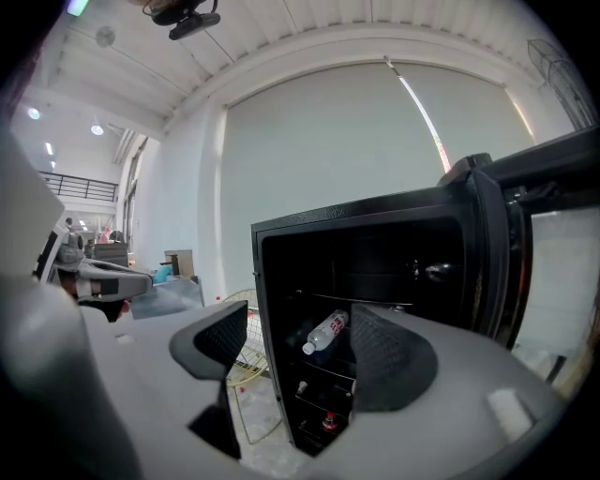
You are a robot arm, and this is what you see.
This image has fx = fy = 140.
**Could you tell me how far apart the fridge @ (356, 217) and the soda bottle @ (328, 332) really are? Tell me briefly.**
The distance is about 36.3 cm.

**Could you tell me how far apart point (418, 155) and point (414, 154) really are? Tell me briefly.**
The distance is about 2.4 cm.

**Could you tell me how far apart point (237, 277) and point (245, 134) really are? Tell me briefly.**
The distance is about 115.7 cm.

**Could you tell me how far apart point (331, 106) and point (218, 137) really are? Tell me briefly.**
The distance is about 100.0 cm.

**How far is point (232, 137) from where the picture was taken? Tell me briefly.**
Roughly 103.8 cm from the viewpoint.

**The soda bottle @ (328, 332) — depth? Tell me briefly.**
Depth: 36.1 cm.

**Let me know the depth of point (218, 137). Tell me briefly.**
Its depth is about 105.4 cm.

